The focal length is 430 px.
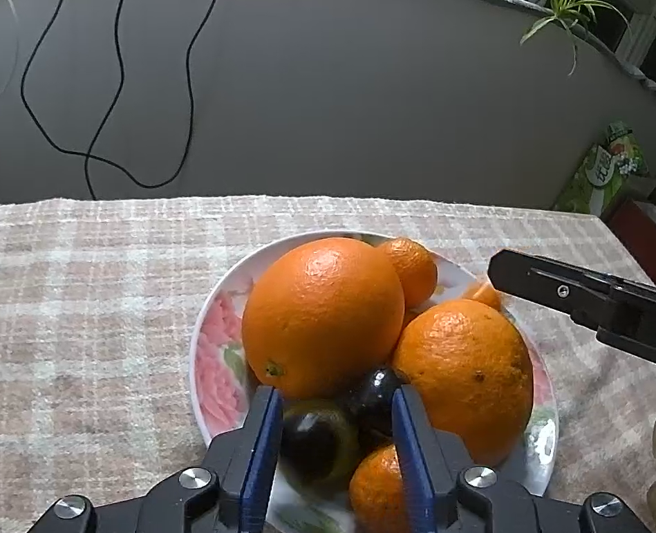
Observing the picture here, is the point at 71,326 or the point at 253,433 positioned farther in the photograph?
the point at 71,326

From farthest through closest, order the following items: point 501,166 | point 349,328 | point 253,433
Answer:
point 501,166
point 349,328
point 253,433

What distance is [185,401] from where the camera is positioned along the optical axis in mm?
180

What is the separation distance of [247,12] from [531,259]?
435 millimetres

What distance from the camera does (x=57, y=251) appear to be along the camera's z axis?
0.219 metres

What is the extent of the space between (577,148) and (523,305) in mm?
693

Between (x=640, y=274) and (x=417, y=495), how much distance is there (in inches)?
17.96

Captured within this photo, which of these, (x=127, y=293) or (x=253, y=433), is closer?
(x=253, y=433)

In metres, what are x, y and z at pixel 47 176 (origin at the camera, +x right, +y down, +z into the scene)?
(-0.366, -0.122, 0.460)

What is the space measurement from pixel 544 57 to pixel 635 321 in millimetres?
664

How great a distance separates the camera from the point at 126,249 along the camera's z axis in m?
0.236

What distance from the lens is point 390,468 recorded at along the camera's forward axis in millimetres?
126

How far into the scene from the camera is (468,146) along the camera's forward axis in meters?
0.692

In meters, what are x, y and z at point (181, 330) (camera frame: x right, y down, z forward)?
(-0.075, 0.032, 0.207)

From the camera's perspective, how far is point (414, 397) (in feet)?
0.363

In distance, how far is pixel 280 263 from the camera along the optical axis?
17.1cm

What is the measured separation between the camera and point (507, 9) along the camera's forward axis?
0.512 meters

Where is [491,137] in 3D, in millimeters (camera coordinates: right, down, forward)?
(287, -232, 692)

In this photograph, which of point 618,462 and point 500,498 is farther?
point 618,462

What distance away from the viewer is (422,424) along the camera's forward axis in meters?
0.097

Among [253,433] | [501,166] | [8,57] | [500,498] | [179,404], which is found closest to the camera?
[500,498]

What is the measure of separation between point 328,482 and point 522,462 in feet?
0.303

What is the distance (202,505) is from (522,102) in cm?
76.3
